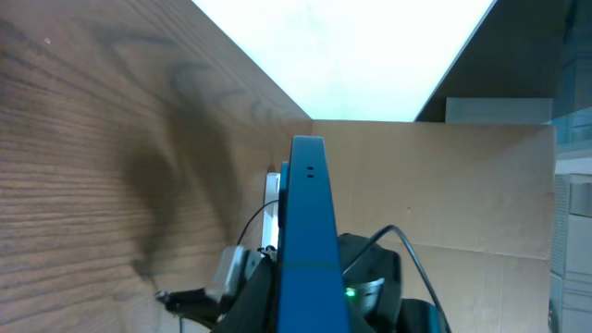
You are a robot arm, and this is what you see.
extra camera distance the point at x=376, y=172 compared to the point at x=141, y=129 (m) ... 0.724
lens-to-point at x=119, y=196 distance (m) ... 0.291
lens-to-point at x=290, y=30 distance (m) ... 0.440
